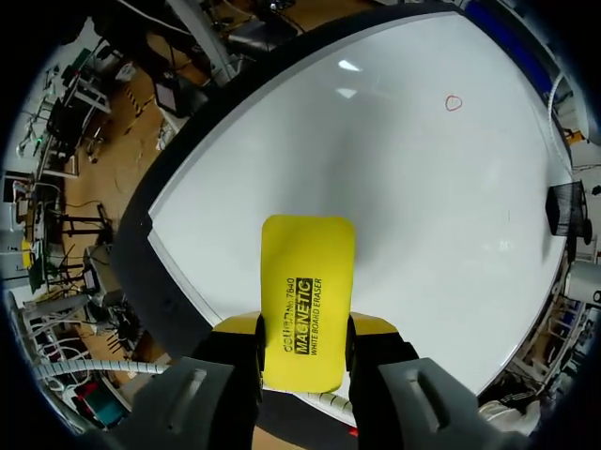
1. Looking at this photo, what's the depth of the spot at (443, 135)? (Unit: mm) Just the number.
159
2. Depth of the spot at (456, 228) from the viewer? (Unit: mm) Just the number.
160
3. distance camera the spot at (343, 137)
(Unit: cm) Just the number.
16.9
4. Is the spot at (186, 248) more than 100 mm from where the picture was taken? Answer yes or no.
Yes
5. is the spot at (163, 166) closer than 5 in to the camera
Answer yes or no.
No
